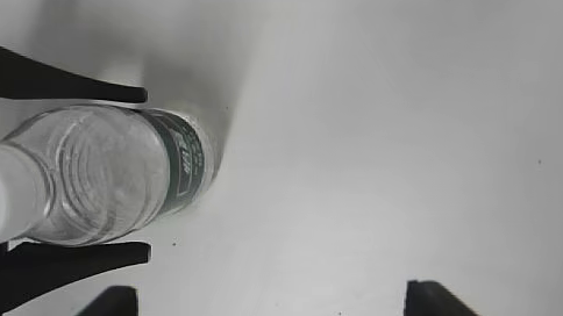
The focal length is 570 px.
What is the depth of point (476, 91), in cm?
30.5
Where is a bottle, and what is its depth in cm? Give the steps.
Pixel: (84, 174)
Opposite edges: (56, 109), (77, 246)
Span in pixels = sqrt((77 - 56)^2 + (246 - 109)^2) = 139 px
True span ≈ 5.3 cm
Depth = focal length * true span / span in pixels = 570 * 5.3 / 139 = 21.7 cm
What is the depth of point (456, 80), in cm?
30.6
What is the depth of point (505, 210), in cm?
31.3
